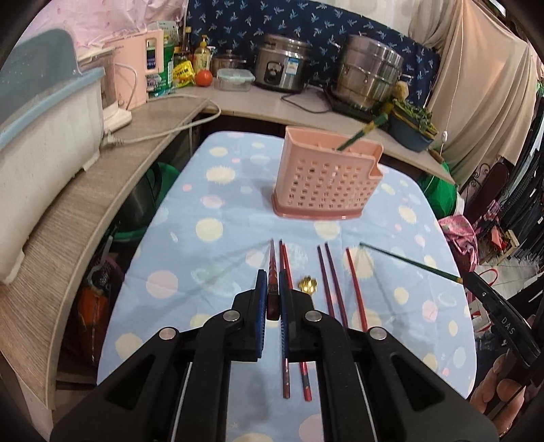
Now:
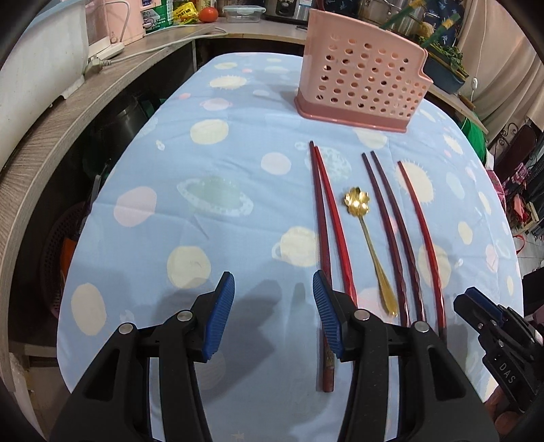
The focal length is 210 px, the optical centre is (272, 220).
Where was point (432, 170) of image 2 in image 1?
[377, 249]
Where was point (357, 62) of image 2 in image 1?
[317, 177]
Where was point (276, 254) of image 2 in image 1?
hidden
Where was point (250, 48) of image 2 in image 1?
[239, 124]
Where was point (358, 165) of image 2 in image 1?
[314, 256]
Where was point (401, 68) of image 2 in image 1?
[354, 175]
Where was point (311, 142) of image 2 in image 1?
[280, 241]
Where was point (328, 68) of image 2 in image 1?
[296, 183]
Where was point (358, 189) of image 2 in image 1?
[308, 278]
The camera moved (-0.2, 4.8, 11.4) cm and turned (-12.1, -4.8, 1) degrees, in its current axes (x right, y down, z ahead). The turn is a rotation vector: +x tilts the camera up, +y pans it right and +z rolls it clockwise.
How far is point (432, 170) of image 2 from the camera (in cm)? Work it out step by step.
Same point in image 1: (377, 249)
Lens distortion: too large to triangulate
Depth ≈ 23.0 cm
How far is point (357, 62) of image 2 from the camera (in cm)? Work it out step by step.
Same point in image 1: (317, 177)
Lens distortion: too large to triangulate
Depth ≈ 17.2 cm
